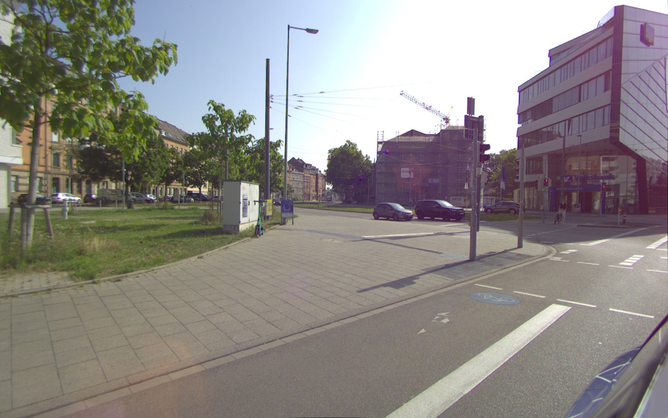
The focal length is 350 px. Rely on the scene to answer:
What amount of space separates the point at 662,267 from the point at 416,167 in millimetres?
62492

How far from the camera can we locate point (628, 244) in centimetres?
1312

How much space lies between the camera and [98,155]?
41.1 m

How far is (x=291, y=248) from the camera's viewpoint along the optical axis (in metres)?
9.55

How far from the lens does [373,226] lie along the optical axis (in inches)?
709

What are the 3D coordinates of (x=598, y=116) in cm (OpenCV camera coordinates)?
(3143, -991, 4035)

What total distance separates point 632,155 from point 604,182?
663cm

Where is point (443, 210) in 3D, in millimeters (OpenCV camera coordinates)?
(9438, 474, 28674)

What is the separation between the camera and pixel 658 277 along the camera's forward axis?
23.9ft

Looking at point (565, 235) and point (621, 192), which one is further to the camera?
point (621, 192)

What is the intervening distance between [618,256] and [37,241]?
48.0 feet

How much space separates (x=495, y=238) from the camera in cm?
1446

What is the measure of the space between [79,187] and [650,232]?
229 feet

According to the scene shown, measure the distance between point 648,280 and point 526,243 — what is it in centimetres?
632

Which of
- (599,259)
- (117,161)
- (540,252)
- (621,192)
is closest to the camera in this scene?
(599,259)

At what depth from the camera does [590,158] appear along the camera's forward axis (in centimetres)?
4821

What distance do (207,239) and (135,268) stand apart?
417cm

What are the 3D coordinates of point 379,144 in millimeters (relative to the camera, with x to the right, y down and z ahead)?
(9935, -11525, 68752)

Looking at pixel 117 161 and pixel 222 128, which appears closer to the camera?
pixel 222 128

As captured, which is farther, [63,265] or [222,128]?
[222,128]

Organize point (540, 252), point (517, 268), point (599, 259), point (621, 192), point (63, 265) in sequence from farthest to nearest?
1. point (621, 192)
2. point (540, 252)
3. point (599, 259)
4. point (517, 268)
5. point (63, 265)

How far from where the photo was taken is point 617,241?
14069 millimetres

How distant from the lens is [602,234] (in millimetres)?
16533
